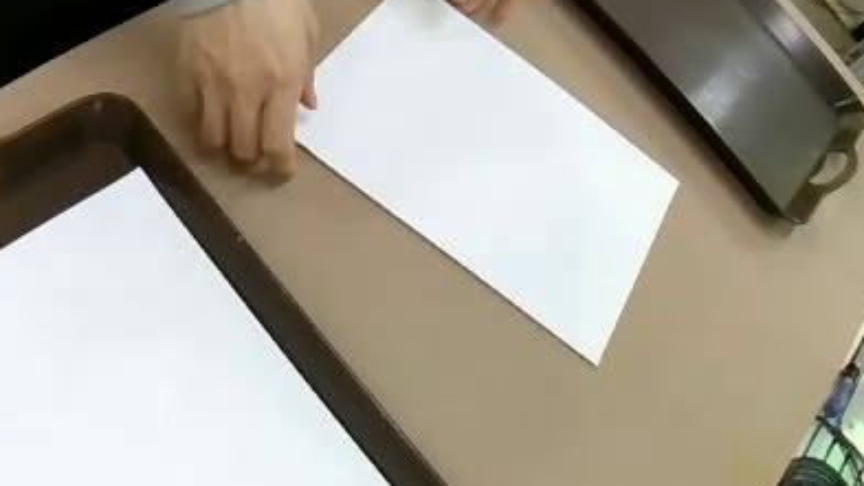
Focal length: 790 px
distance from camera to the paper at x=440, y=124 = 59.3 cm
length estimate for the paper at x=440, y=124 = 29.7 cm
